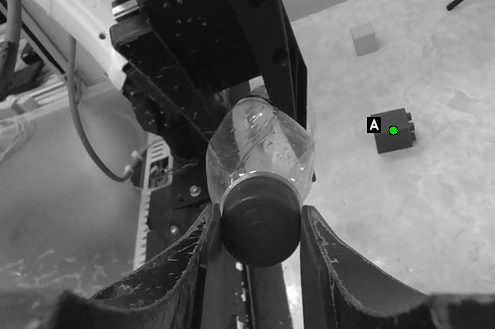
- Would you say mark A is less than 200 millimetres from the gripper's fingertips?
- No
